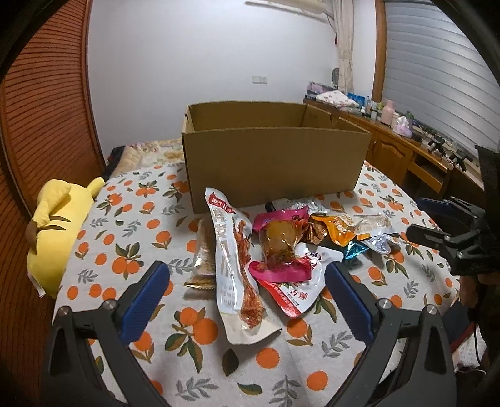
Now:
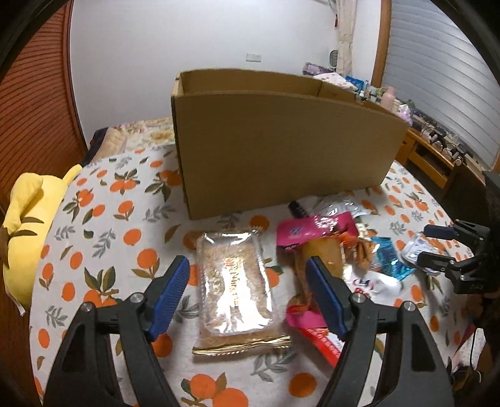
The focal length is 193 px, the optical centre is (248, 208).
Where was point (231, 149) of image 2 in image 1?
[219, 165]
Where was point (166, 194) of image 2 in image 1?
[178, 198]
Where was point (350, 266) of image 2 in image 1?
[304, 243]
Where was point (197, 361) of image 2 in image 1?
[188, 298]
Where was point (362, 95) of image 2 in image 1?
[363, 110]
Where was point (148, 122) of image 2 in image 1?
[162, 142]
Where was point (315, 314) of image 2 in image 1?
[272, 272]
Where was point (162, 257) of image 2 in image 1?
[173, 236]
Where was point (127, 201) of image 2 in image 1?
[149, 202]
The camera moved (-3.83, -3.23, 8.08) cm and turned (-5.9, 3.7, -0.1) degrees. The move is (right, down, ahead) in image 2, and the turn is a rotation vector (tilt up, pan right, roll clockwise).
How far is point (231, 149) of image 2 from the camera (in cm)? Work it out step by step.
Match in image 1: (219, 165)
Lens distortion: small
Corrected for the turn = (219, 165) rotated by (5.9, -3.7, 0.1) degrees = (205, 143)
Shift in x = 205 - 231 = -26 px
Pixels from centre = 205 - 248 = -43 px
Depth = (focal length * move right - pixels from centre * move ahead) / shift = (193 * (-3.83) - (-43) * 8.08) / (-26) = (-739.19 - (-347.44)) / (-26) = -391.75 / (-26) = 15.1 cm
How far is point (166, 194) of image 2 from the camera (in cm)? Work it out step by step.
Match in image 1: (178, 198)
Lens distortion: too large to triangulate
Estimated depth: about 21.6 cm
